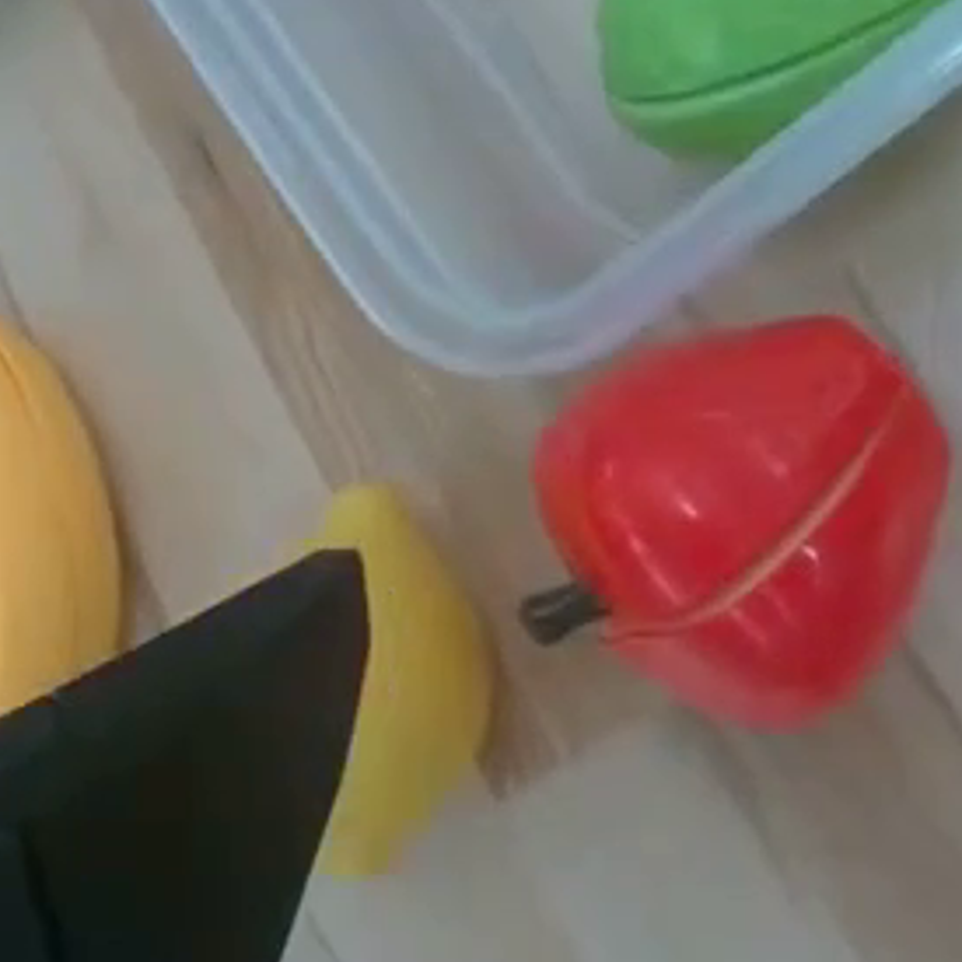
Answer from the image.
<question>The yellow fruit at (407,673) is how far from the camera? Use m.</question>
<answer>0.179 meters</answer>
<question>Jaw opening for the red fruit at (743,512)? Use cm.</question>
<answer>5.7 centimeters</answer>
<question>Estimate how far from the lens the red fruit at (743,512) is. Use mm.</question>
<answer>154 millimeters</answer>
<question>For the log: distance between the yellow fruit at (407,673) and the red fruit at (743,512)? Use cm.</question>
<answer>6.3 centimeters</answer>
